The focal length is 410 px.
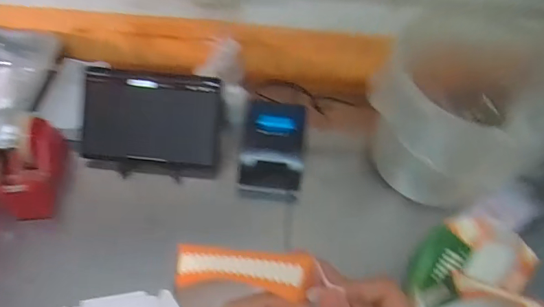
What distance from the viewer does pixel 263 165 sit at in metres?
0.70

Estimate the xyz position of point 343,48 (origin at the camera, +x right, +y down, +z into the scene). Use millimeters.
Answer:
(135, -199, 781)

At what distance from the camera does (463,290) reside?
450mm

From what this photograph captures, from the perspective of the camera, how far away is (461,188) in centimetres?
69.3

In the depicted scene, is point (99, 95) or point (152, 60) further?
point (152, 60)

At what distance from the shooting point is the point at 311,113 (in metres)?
0.86

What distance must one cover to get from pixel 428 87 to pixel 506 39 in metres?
0.15

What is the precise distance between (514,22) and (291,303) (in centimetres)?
63.2

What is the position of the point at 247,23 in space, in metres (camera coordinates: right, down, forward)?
(-0.048, -0.254, 0.809)

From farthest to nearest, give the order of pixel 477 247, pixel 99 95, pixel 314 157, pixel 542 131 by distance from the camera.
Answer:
pixel 314 157, pixel 99 95, pixel 542 131, pixel 477 247

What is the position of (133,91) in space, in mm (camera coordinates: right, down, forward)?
(-242, -107, 720)

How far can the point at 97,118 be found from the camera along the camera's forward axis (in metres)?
0.72

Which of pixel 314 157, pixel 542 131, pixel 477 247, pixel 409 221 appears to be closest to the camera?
pixel 477 247

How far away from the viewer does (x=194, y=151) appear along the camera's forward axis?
735 mm

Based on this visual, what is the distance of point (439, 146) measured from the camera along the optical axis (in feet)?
1.91

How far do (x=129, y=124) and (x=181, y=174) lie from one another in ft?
0.41

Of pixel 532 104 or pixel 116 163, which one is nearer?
pixel 532 104

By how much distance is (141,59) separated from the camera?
84.0cm

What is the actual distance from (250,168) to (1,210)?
395mm

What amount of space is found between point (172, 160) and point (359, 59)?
0.39 m

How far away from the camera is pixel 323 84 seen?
828mm

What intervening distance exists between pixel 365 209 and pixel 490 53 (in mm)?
365
